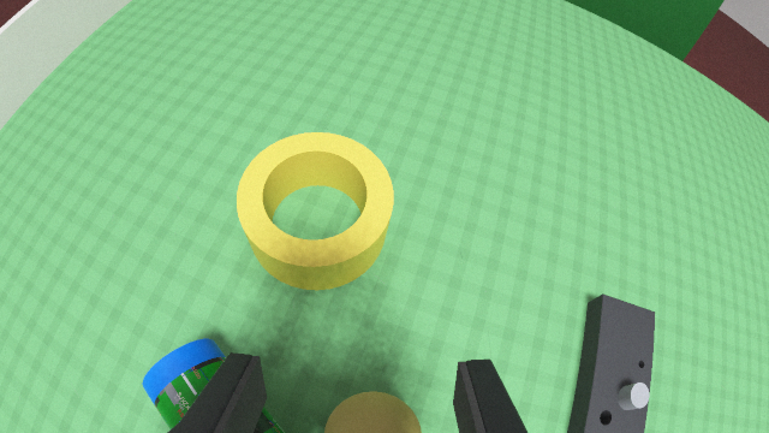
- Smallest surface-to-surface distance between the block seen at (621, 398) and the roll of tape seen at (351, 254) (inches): 7 inches
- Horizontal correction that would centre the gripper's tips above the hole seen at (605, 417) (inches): 8 inches
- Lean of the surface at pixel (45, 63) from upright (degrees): 0 degrees
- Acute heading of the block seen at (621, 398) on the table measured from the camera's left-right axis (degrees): 71 degrees
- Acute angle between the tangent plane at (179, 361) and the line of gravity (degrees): 74 degrees
